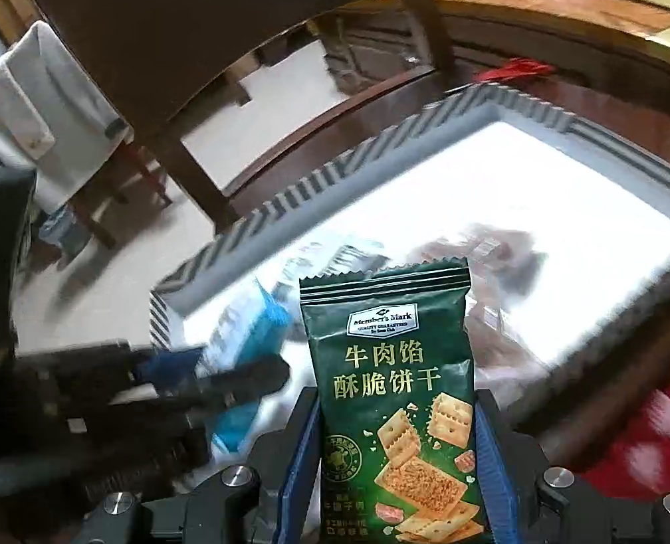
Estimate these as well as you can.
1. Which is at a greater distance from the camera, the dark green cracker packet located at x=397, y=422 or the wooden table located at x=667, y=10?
wooden table
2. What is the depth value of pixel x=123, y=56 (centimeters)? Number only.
31.2
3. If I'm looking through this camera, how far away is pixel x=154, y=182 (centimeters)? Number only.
156.7
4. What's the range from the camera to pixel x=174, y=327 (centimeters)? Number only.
30.1
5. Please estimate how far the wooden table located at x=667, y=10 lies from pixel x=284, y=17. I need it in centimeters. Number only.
51.3
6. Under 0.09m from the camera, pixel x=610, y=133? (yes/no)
no
